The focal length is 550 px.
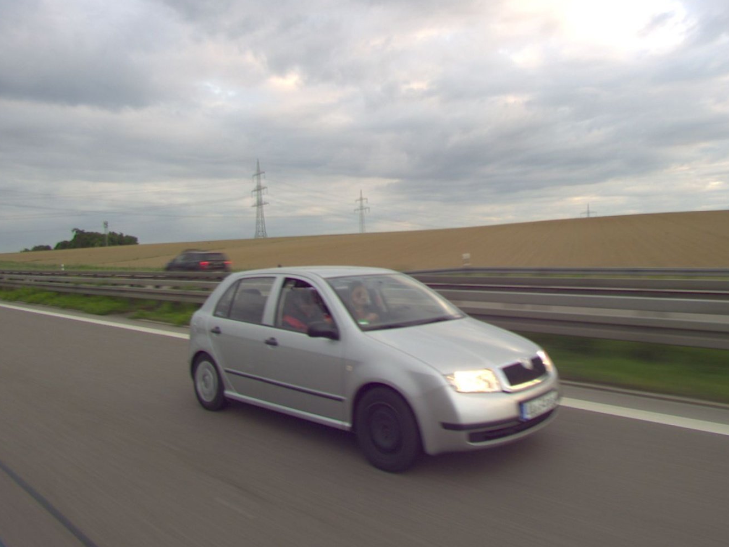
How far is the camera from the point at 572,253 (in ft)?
209

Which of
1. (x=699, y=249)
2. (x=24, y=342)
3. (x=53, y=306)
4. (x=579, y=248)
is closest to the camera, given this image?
(x=24, y=342)

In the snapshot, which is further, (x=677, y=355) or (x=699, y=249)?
(x=699, y=249)

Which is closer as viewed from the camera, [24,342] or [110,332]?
[24,342]

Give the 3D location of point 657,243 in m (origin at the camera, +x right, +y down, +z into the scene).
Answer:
(37.44, -3.68, 67.31)

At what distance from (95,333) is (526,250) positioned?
218 feet

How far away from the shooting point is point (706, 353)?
6.39 m

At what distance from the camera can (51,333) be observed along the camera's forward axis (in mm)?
12566

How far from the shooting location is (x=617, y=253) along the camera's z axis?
60.3 metres

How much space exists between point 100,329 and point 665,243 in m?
69.2

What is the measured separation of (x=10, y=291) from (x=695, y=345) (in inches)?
1199

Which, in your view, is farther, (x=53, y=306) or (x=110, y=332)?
(x=53, y=306)

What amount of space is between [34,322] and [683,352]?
1529 cm

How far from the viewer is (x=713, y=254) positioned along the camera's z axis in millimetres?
52210

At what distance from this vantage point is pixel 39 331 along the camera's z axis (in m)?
13.2

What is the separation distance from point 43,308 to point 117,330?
9599mm

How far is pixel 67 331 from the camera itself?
13.0 metres

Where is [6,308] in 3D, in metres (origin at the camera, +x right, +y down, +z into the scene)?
(-12.49, 1.16, 20.56)

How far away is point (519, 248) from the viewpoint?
7583 centimetres

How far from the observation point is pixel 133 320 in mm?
15040

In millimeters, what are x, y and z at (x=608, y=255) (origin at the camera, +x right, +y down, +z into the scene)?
(27173, -2018, 59050)

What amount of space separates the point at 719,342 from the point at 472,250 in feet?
242

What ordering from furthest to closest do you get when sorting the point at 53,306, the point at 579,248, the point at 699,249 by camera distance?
the point at 579,248 → the point at 699,249 → the point at 53,306
